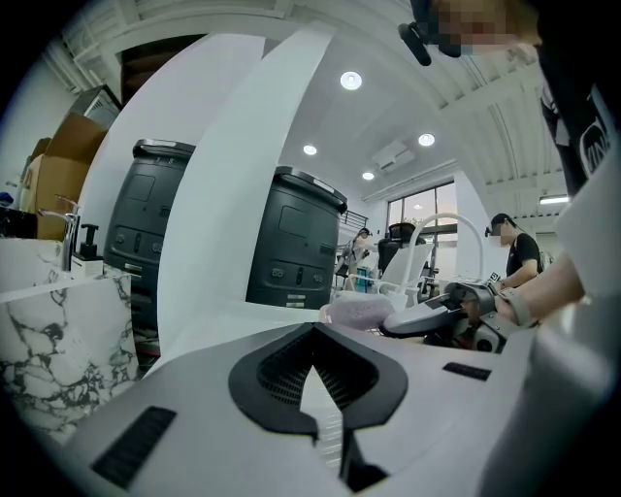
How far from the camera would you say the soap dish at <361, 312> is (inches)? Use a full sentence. The soap dish at <361, 312> lies at roughly 6.2 inches from the camera.
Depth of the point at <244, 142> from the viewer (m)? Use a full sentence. The point at <244, 142> has a depth from the camera of 0.308 metres.
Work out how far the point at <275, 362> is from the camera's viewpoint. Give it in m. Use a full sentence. The point at <275, 362> sits 0.064 metres from the camera.
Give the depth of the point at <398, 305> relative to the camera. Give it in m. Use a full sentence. From the viewpoint of this photo, the point at <398, 305> is 0.345 metres away.
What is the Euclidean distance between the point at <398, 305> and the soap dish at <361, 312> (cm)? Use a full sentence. The vector from the point at <398, 305> to the soap dish at <361, 312> has a length of 26.7 centimetres.
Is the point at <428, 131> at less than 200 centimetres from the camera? no
